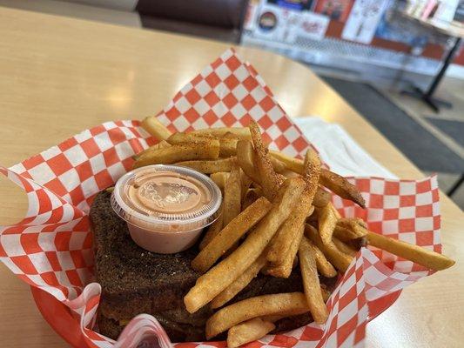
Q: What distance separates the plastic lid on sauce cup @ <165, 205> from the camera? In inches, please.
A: 15.0in
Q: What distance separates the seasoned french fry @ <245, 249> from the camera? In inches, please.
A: 14.4in
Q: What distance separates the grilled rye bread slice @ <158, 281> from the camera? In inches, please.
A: 14.2in
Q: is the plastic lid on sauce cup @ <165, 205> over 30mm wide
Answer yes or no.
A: yes
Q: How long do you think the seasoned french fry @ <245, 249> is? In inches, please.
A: 4.0in
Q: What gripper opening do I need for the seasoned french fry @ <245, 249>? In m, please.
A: 0.012m
